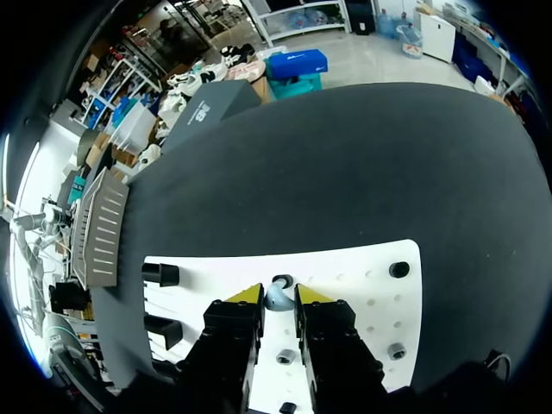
As the crow flies, the earbud near (277,298) to point (210,191) is 14.2 centimeters.
In this image, the depth of point (407,114) is roughly 13.3 centimeters.
Along the camera's viewing axis, point (321,235) is 13.4 centimeters out.
The picture puts point (210,147) at a depth of 21.1 centimeters.
From the lens, the earbud near (277,298) is about 8.8 centimeters away.
Measured from the camera, the closer of point (210,191) and point (412,274) is point (412,274).
Measured point to point, point (260,197) and point (407,114) are 17.7 centimeters apart.
